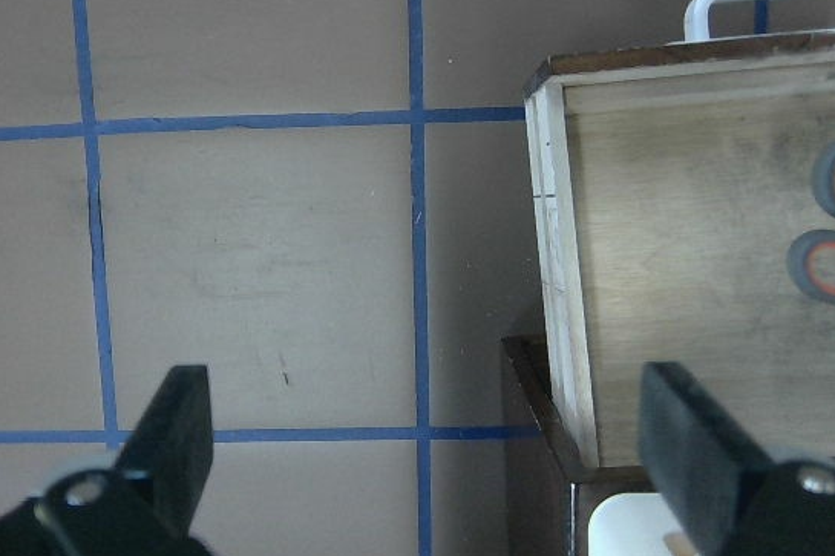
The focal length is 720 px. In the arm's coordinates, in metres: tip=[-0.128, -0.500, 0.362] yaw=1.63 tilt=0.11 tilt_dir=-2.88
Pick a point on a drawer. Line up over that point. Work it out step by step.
Drawer: at (552, 276)
Where the gripper would land: (412, 199)
Error right in the picture ≈ 0.072 m
Error up in the picture ≈ -0.026 m
Picture right, in the arm's axes = (cos(yaw), sin(yaw)) = (cos(1.63), sin(1.63)) = (-0.059, 0.998)
Picture up, in the arm's axes = (-sin(yaw), cos(yaw)) = (-0.998, -0.059)
Move = error right × picture right + error up × picture up = 0.072 × (-0.059, 0.998) + (-0.026) × (-0.998, -0.059) = (0.022, 0.073) m
Goal = tip + move = (-0.128, -0.500) + (0.022, 0.073) = (-0.106, -0.427) m
Length of the move = √(0.022² + 0.073²) = 0.076 m
Lined up already (within 0.02 m)? 0.076 ≥ 0.02, so no
